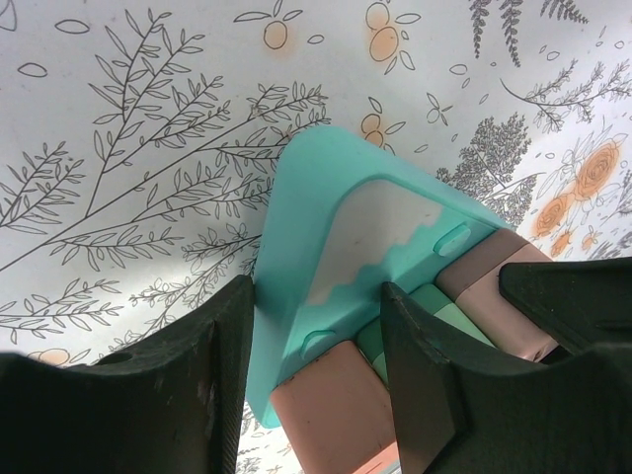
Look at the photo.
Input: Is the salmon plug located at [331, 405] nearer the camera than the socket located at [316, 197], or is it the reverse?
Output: The socket
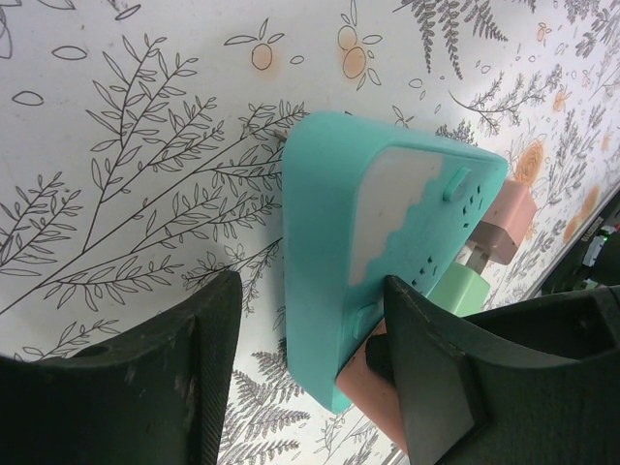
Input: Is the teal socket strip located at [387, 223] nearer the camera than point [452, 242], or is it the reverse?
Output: The teal socket strip located at [387, 223]
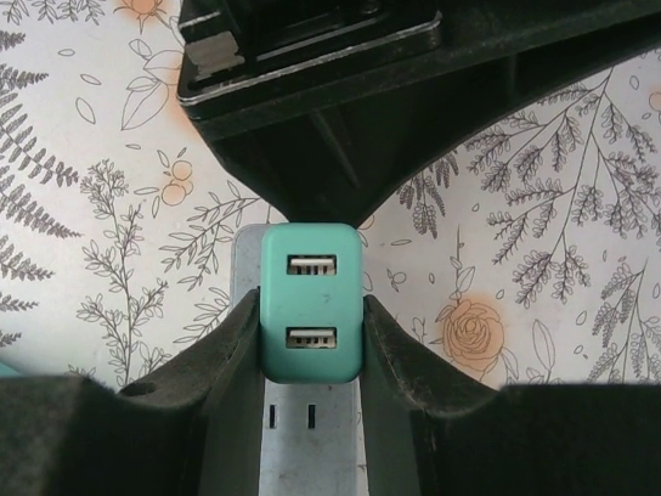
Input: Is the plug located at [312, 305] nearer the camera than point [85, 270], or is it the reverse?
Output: The plug located at [312, 305]
